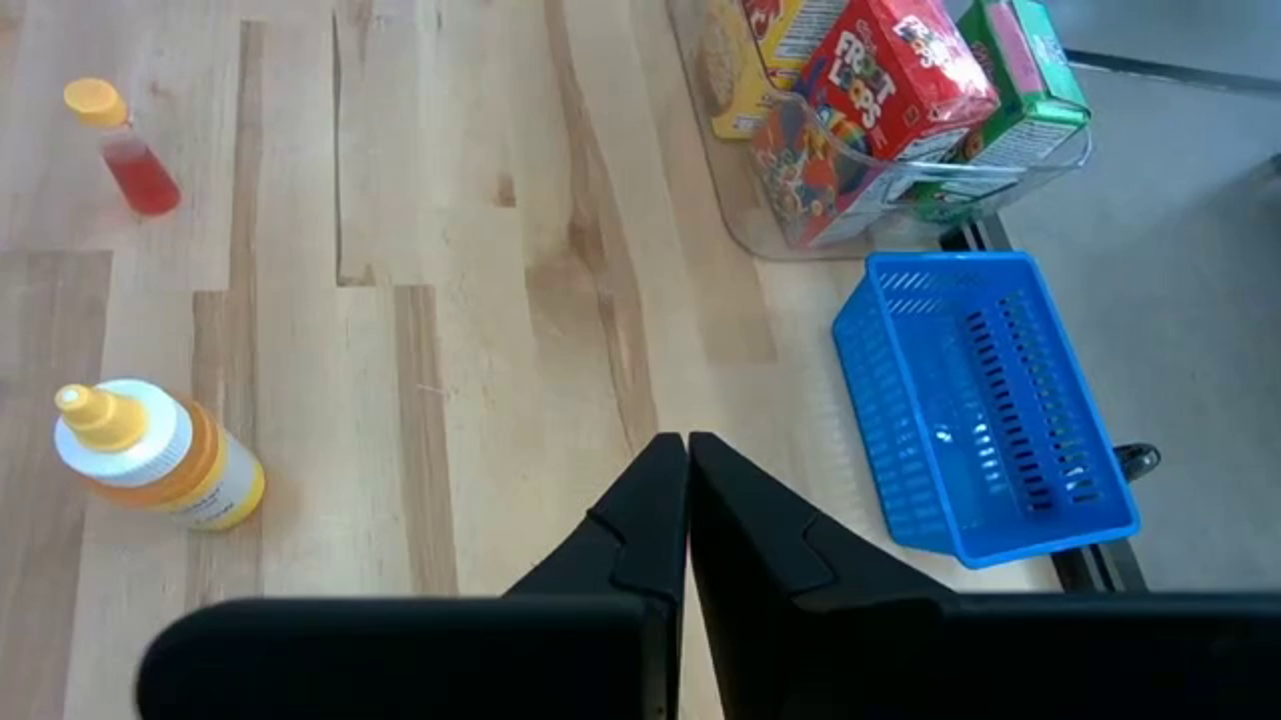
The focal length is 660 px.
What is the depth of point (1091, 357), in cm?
167.4
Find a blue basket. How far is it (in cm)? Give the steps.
Pixel: (1003, 491)
Opposite edges: (863, 433), (1079, 373)
Span in the image = √((1079 − 863)² + (433 − 373)²) = 224 px
True span ≈ 11.7 cm
Distance = focal length × true span / span in the image = 660 × 11.7 / 224 = 34.5 cm
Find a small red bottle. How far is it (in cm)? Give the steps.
Pixel: (145, 181)
Opposite edges: (80, 79), (164, 213)
Span in the image = √((164 − 80)² + (213 − 79)²) = 158 px
True span ≈ 6.5 cm
Distance = focal length × true span / span in the image = 660 × 6.5 / 158 = 27.2 cm
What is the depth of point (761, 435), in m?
0.337
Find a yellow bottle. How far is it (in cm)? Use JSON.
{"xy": [141, 441], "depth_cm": 17.4}
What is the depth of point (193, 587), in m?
0.243
